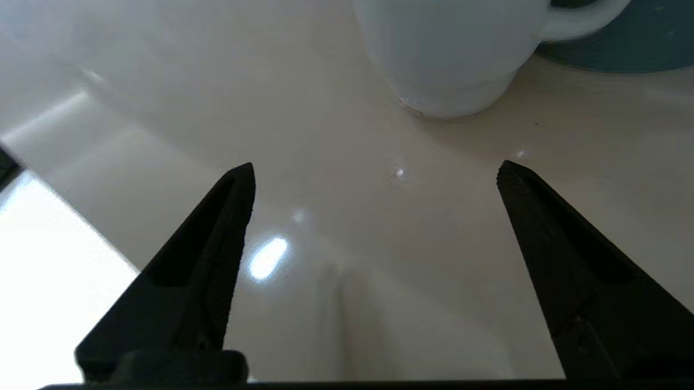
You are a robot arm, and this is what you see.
camera to the point at (275, 43) distance pls
Reply in plain English. Depth: 269 millimeters.
Estimate the camera's range to the point at (271, 117). Reply in plain English. 232 millimeters from the camera.
depth of the point at (153, 12)
Reply in plain English. Looks like 347 millimeters.
how far is the point at (275, 43) from the point at (347, 76) in real life
Reply in plain English. Best guess: 74 millimeters.
The point at (316, 294) and the point at (0, 51): which one is nearer to the camera? Reply in plain English. Closer: the point at (316, 294)
Can you tell how far the point at (107, 337) is from the camera? Reply in plain English. It's roughly 65 millimeters from the lens.
If you stretched a string from the point at (316, 294) straight to the point at (107, 337), how long would it be? Reply in plain English. approx 108 millimeters
